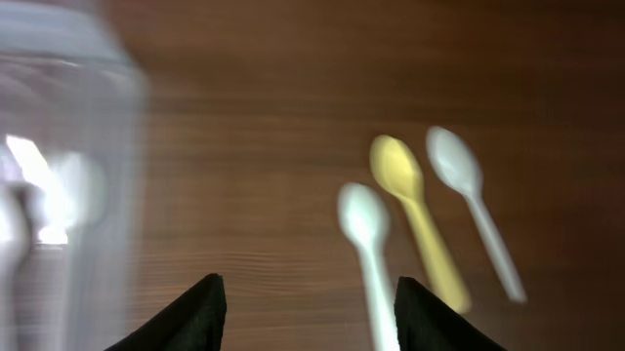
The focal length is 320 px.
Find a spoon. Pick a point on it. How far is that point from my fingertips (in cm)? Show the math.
Where the fingertips would meet: pixel (308, 290), depth ≈ 9.5 cm
Spoon: pixel (452, 159), depth ≈ 28.5 cm
Ahead = object depth - fingertip depth = 28.5 - 9.5 = 19.0 cm
Right of the fingertips ≈ 12.9 cm
Down from the fingertips ≈ -4.8 cm
Total distance = sqrt(ahead^2 + right^2 + down^2) = sqrt(19.0^2 + 12.9^2 + (-4.8)^2) = 23.5 cm
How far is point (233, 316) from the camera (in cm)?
24.5
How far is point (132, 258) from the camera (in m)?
0.24
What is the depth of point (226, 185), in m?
0.25
